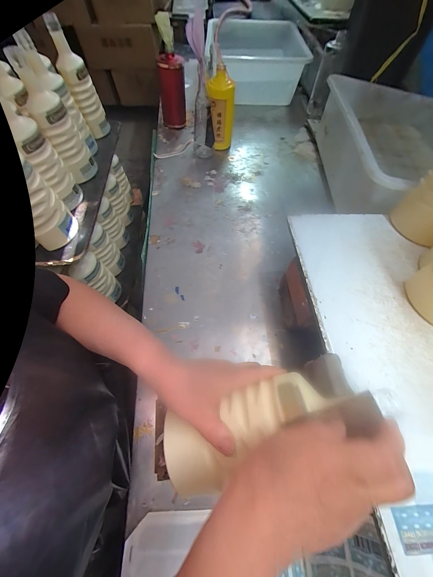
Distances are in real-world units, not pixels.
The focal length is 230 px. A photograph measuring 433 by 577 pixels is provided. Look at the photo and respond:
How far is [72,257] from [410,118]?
1.04 meters

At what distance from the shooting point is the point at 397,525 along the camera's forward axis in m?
0.22

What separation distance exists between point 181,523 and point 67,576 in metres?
0.15

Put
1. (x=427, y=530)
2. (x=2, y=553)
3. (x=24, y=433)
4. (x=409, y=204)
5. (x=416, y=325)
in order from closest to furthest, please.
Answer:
(x=2, y=553) < (x=24, y=433) < (x=427, y=530) < (x=416, y=325) < (x=409, y=204)

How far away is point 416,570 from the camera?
20.0 centimetres

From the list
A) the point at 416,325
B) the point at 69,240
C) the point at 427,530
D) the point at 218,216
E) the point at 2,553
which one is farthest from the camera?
the point at 218,216

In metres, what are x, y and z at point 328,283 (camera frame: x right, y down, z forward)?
(0.182, -0.008, 0.364)

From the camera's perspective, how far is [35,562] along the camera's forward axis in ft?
0.55

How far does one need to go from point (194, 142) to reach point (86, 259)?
47.4cm

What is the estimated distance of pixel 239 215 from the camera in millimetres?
607

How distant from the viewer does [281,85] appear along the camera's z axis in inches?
32.26

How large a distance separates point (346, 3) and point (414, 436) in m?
1.70

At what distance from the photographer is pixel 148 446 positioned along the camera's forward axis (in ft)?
1.14

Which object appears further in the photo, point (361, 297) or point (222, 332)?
point (222, 332)

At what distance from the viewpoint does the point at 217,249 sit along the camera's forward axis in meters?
0.55

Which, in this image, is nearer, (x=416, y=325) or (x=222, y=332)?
(x=416, y=325)

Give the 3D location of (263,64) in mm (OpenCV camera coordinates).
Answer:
(144, -688, 702)

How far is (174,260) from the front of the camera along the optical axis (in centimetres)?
52.2

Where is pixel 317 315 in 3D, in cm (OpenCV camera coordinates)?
(15.0, 4.0, 33.4)

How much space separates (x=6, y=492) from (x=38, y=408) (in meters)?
0.06

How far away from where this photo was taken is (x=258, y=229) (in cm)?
58.6

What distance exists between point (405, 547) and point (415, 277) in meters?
0.32

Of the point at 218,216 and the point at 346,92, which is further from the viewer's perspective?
the point at 346,92
